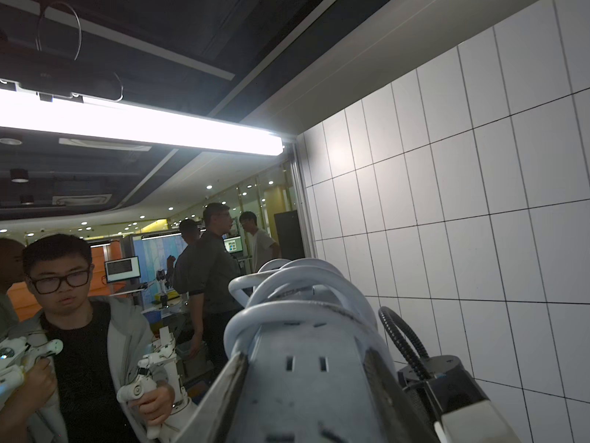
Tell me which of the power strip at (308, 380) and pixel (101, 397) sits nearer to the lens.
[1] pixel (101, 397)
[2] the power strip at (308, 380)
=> [2] the power strip at (308, 380)
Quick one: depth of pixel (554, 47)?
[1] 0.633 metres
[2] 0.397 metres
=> [2] 0.397 metres
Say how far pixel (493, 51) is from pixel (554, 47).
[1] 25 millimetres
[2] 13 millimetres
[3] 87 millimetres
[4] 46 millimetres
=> [3] 87 millimetres
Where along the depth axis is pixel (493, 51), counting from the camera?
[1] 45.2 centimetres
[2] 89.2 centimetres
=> [1] 45.2 centimetres
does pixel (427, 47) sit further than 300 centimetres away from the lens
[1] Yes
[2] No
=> [2] No
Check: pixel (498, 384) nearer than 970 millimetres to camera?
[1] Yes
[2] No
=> [1] Yes
